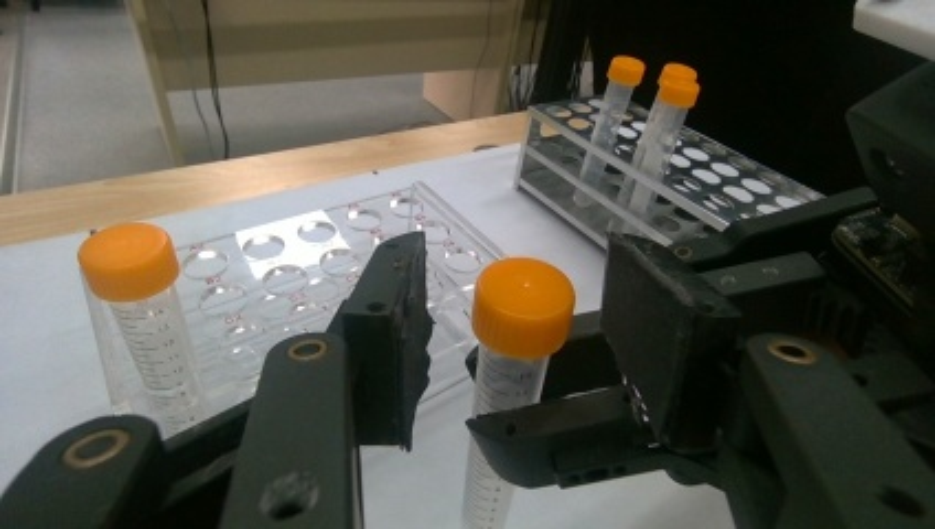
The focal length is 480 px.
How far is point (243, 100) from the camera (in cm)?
210.6
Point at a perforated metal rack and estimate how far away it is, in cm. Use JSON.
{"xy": [719, 188], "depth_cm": 29.9}
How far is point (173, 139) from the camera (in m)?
1.415
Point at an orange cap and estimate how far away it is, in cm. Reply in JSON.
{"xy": [523, 292], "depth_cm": 9.8}
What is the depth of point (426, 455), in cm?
21.8
